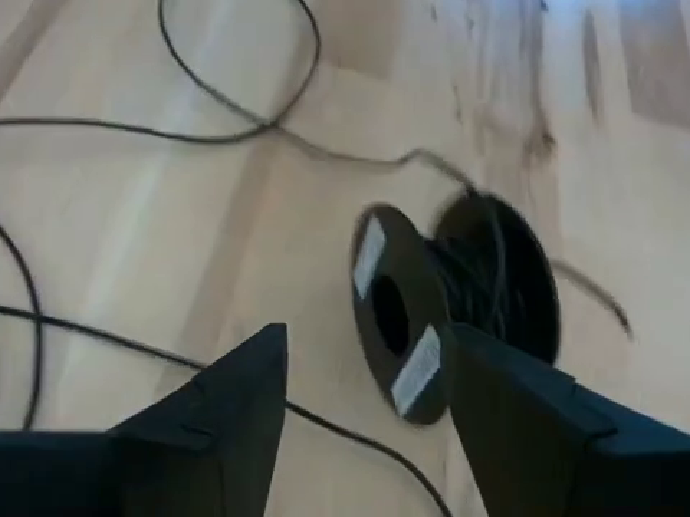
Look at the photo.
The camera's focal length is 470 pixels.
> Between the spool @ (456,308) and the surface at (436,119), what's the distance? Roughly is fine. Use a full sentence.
The distance separating the spool @ (456,308) and the surface at (436,119) is roughly 13cm.
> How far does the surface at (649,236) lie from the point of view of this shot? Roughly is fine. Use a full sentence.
The picture puts the surface at (649,236) at a depth of 23cm.
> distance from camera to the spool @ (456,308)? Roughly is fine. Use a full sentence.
The distance between the camera and the spool @ (456,308) comes out to 13cm.
